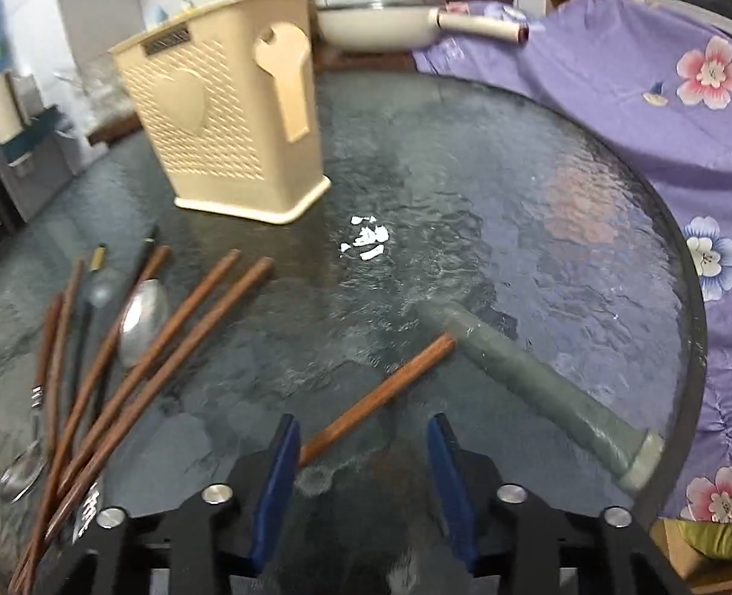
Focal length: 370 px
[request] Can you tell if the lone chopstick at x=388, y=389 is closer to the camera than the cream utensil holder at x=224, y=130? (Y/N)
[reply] Y
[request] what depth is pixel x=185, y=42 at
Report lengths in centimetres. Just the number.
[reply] 16.1
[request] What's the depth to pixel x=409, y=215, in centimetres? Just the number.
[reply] 24.7
